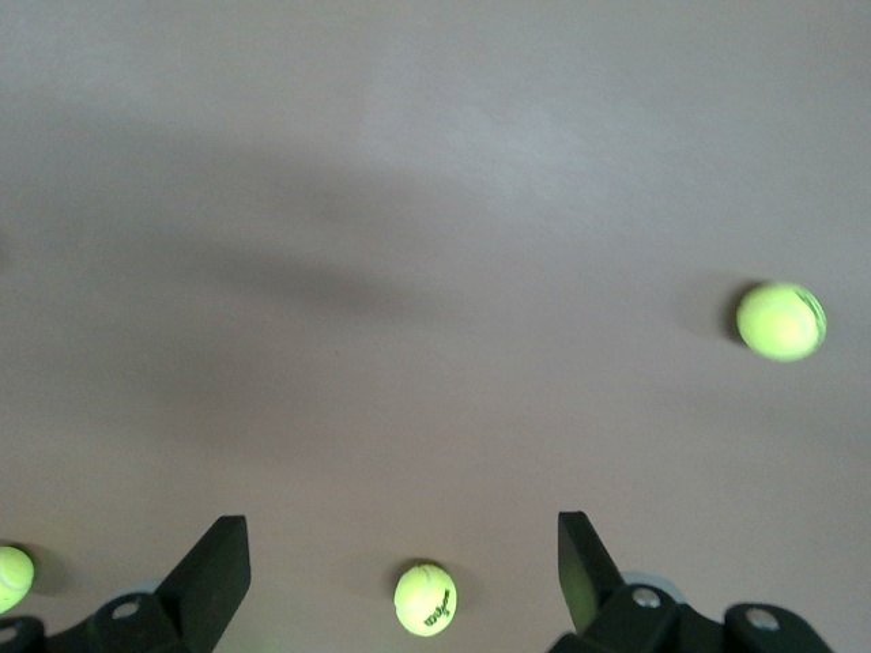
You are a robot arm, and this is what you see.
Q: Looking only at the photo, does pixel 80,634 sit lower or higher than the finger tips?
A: In the photo, pixel 80,634 appears lower than the finger tips.
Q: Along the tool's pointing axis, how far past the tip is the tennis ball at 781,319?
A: 0.292 m more.
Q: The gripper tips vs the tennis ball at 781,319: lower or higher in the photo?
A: The gripper tips are lower in the photo.
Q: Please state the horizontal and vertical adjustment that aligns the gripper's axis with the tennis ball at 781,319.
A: Just 0.311 m right and 0.034 m up.
